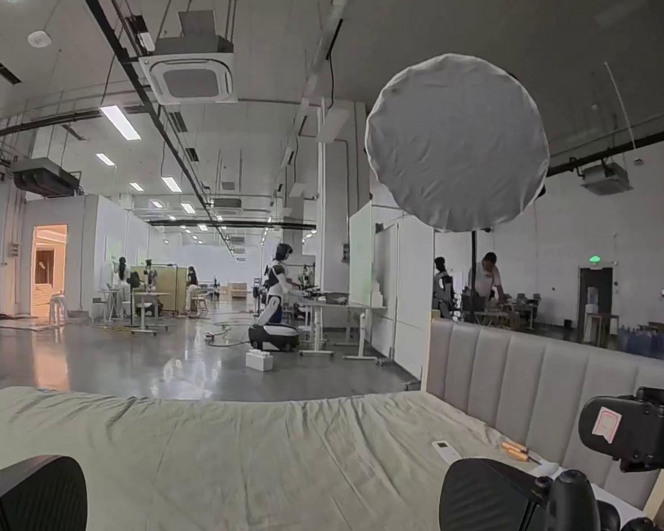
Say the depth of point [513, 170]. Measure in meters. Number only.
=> 1.26
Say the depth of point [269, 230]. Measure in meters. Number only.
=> 7.56
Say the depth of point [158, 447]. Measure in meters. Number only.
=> 0.70
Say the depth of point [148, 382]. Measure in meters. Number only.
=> 2.62
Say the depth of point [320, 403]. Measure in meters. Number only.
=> 1.22
